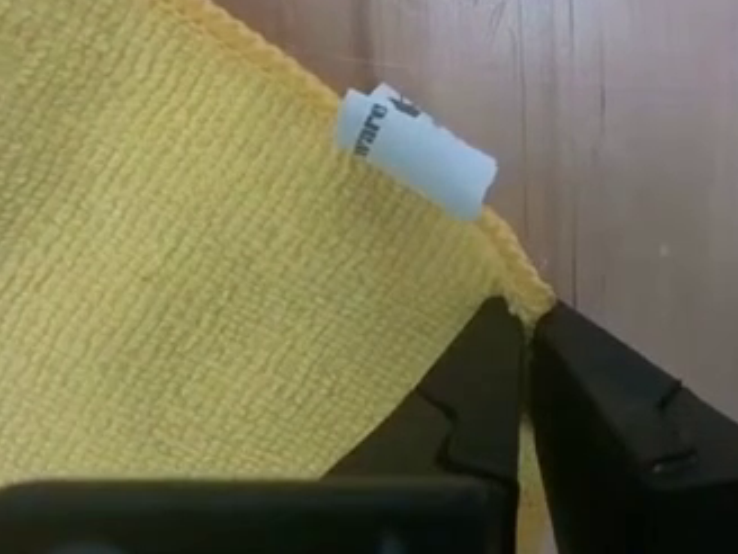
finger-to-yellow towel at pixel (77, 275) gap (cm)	6
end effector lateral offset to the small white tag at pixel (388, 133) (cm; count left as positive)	+2
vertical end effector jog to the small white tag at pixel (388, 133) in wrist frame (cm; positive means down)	-3
